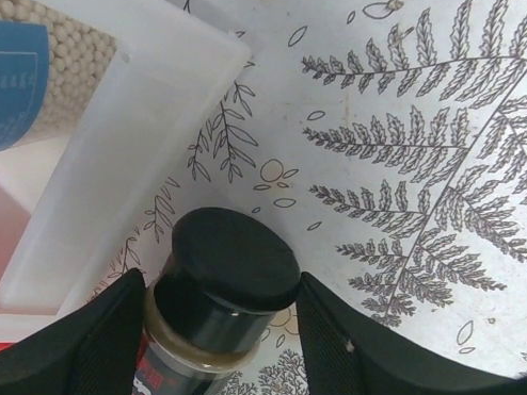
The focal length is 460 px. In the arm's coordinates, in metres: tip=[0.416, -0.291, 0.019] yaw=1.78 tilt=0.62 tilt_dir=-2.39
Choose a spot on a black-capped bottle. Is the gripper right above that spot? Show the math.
Black-capped bottle: pixel (221, 289)
Spot straight below the gripper: (221, 276)
Offset right in the picture ≈ 0.009 m
Offset up in the picture ≈ 0.009 m, ignoring height (the point only appears below the landing spot because of the viewpoint)
Picture right, in the arm's axes = (cos(yaw), sin(yaw)) = (cos(1.78), sin(1.78)) = (-0.208, 0.978)
Picture up, in the arm's axes = (-sin(yaw), cos(yaw)) = (-0.978, -0.208)
Move = offset right × picture right + offset up × picture up = 0.009 × (-0.208, 0.978) + 0.009 × (-0.978, -0.208) = (-0.011, 0.007) m
Target = tip + move = (0.416, -0.291) + (-0.011, 0.007) = (0.405, -0.284) m
Distance to move = √((-0.011)² + 0.007²) = 0.013 m
Lined up (within 0.02 m)? 0.013 < 0.02, so yes
